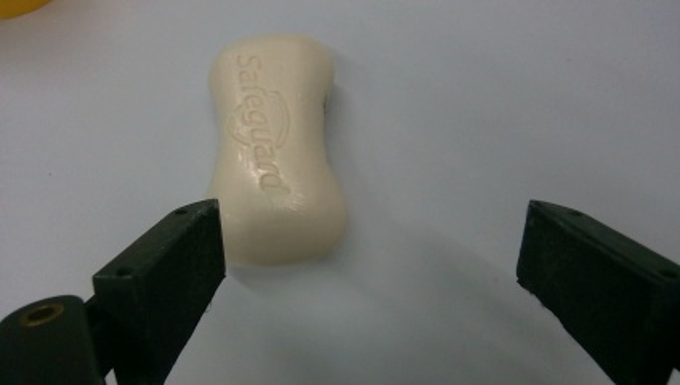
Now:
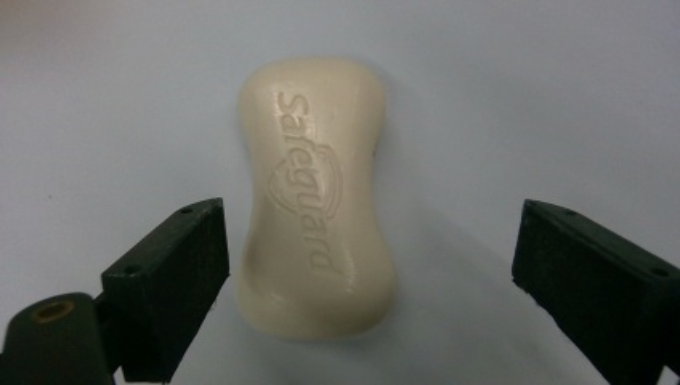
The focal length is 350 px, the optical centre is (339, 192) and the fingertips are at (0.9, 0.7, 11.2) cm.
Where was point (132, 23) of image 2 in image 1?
[125, 31]
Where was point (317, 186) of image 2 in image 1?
[268, 122]
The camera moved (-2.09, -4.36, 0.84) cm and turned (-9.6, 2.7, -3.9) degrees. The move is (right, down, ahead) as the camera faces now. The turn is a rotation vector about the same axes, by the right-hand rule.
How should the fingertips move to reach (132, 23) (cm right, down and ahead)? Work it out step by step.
In image 1: (125, 31)
Lens distortion: small
Without the rotation = (125, 31) rotated by (9.6, -2.7, 3.9) degrees = (93, -71)
Shift in y = -71 - 23 = -94 px
Pixels from centre = -71 - 192 = -263 px
Depth = (focal length * move down - pixels from centre * move ahead) / shift = (350 * (-4.36) - (-263) * 0.84) / (-94) = (-1526 - (-220.92)) / (-94) = -1305.08 / (-94) = 13.9 cm
Right of the camera = (x - centre x) * depth / focal length = (132 - 339) * 13.9 / 350 = -8.2 cm
Down from the camera = (y - centre y) * depth / focal length = (23 - 192) * 13.9 / 350 = -6.7 cm
From the fingertips = (right, down, depth) - fingertips = (-8.2, -6.7, 13.9) - (0.9, 0.7, 11.2) = (-9.1, -7.4, 2.7) cm
Would the fingertips close on that exact spot? no
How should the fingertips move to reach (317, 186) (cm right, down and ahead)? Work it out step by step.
In image 1: (268, 122)
Lens distortion: small
Without the rotation = (268, 122) rotated by (9.6, -2.7, 3.9) degrees = (254, 51)
Shift in y = 51 - 186 = -135 px
Pixels from centre = 51 - 192 = -141 px
Depth = (focal length * move down - pixels from centre * move ahead) / shift = (350 * (-4.36) - (-141) * 0.84) / (-135) = (-1526 - (-118.44)) / (-135) = -1407.56 / (-135) = 10.4 cm
Right of the camera = (x - centre x) * depth / focal length = (317 - 339) * 10.4 / 350 = -0.7 cm
Down from the camera = (y - centre y) * depth / focal length = (186 - 192) * 10.4 / 350 = -0.2 cm
From the fingertips = (right, down, depth) - fingertips = (-0.7, -0.2, 10.4) - (0.9, 0.7, 11.2) = (-1.6, -0.9, -0.8) cm
Would the fingertips close on that exact spot? maybe
